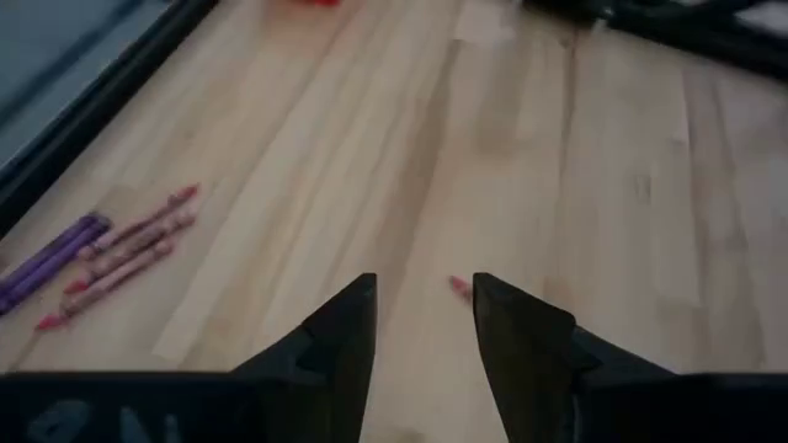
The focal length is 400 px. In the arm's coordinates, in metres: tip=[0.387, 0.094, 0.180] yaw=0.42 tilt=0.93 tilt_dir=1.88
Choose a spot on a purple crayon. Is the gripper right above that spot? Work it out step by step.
Purple crayon: at (17, 294)
Where the gripper would land: (374, 402)
Error right in the picture: about -0.235 m
Error up in the picture: about 0.058 m
Picture right, in the arm's axes = (cos(yaw), sin(yaw)) = (cos(0.42), sin(0.42)) = (0.913, 0.408)
Picture up, in the arm's axes = (-sin(yaw), cos(yaw)) = (-0.408, 0.913)
Move = error right * picture right + error up * picture up = -0.235 * (0.913, 0.408) + 0.058 * (-0.408, 0.913) = (-0.238, -0.043) m
Goal = tip + move = (0.387, 0.094) + (-0.238, -0.043) = (0.149, 0.051) m
Distance to move = sqrt((-0.238)^2 + (-0.043)^2) = 0.242 m
Lined up (within 0.02 m)? 0.242 >= 0.02, so no
